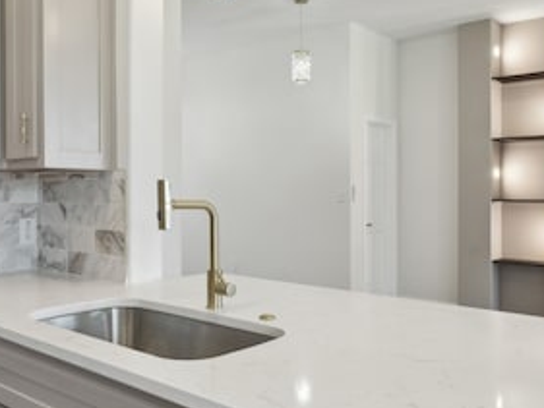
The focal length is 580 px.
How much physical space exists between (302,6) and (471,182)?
7.90 feet

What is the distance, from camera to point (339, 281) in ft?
19.6

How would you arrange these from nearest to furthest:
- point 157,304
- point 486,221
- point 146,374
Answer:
point 146,374 < point 157,304 < point 486,221

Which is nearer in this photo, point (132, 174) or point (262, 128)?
point (132, 174)

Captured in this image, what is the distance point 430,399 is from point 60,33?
1689 millimetres

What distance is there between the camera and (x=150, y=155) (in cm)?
221

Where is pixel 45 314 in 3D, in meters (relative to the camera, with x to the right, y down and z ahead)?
(-0.68, 0.33, 1.70)

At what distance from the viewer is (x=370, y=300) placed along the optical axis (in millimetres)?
1873

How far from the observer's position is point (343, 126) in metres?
5.91

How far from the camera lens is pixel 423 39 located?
6.45m

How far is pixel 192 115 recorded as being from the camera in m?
7.09

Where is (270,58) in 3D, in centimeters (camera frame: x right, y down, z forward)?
(-4, -162, 640)

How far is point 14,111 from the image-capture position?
2.05 meters

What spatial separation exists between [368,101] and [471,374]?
5.19 metres

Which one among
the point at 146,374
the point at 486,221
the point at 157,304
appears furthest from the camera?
the point at 486,221

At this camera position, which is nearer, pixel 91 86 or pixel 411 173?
pixel 91 86

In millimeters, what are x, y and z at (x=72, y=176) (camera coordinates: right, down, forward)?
(-841, -116, 2364)

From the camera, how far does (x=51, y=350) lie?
1.32 m

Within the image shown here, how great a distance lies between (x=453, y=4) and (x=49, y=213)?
4.38 m

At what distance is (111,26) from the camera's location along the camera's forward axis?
2149 mm

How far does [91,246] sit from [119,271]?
202 mm

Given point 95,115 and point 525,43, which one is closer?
point 95,115

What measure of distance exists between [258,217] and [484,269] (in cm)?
236
